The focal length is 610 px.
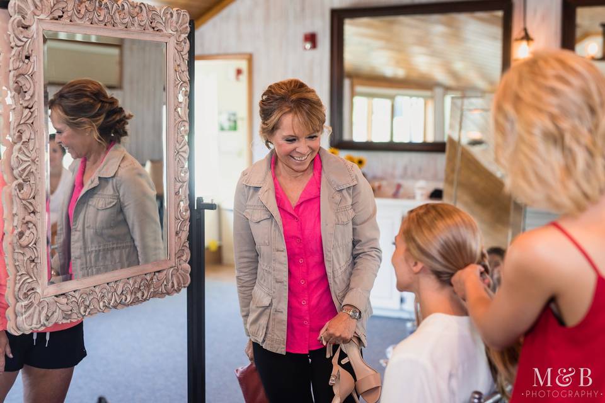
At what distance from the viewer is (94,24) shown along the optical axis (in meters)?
1.58

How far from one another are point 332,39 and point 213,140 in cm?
191

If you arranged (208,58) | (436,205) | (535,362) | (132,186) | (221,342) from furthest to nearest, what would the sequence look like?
(208,58) → (221,342) → (132,186) → (436,205) → (535,362)

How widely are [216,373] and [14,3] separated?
2465 mm

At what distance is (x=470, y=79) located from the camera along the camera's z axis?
448 cm

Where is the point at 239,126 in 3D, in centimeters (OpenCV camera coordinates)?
(-64, -75, 610)

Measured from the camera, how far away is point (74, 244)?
160 centimetres

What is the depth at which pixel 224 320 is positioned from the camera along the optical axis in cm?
438

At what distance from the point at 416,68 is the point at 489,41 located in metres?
0.56

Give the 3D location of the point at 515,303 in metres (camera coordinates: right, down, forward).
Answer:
(0.34, 0.16, 0.98)

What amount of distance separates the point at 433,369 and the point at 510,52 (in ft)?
12.2

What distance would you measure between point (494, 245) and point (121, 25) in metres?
3.30

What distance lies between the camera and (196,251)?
193 cm

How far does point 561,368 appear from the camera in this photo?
3.28 ft

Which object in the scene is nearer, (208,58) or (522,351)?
(522,351)

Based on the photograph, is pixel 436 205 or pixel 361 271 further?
pixel 361 271

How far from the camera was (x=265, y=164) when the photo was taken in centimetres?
188

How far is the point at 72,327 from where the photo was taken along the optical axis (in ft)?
5.91

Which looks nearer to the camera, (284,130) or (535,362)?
(535,362)

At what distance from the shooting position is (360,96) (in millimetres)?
4812

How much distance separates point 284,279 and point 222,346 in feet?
7.26

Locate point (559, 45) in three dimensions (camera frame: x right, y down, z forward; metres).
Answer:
(1.82, -1.11, 4.30)

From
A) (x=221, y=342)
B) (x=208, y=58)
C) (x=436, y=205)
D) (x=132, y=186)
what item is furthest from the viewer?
(x=208, y=58)
